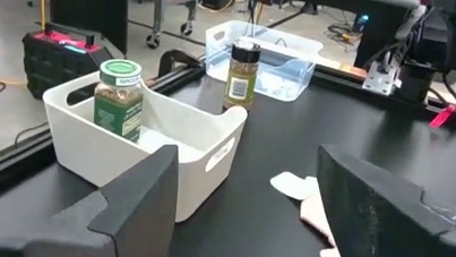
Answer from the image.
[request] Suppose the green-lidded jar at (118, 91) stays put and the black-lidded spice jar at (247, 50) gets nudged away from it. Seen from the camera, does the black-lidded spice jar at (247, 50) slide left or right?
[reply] right
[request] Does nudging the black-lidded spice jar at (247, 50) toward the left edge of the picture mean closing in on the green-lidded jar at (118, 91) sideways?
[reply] yes
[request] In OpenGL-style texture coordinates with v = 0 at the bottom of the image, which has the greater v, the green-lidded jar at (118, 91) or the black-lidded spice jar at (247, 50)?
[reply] the black-lidded spice jar
